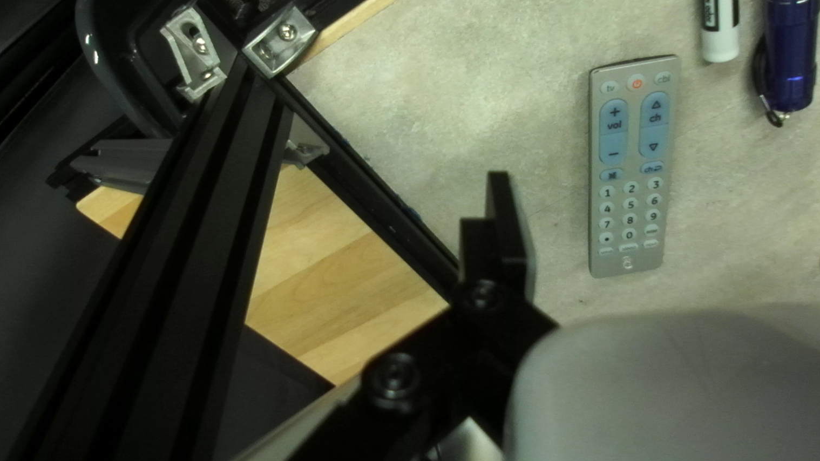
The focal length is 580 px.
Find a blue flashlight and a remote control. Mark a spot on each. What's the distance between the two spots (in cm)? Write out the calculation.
Blue flashlight: at (784, 56), depth ≈ 30.6 cm
Remote control: at (632, 86), depth ≈ 30.8 cm
Offset in the image plane ≈ 8.1 cm
Depth offset = 30.8 - 30.6 = 0.2 cm
Distance = √(offset in the image plane² + depth offset²) = √(8.1² + 0.2²) = 8.1 cm
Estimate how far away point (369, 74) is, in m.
0.309
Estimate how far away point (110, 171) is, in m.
0.311
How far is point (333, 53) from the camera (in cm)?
30.1
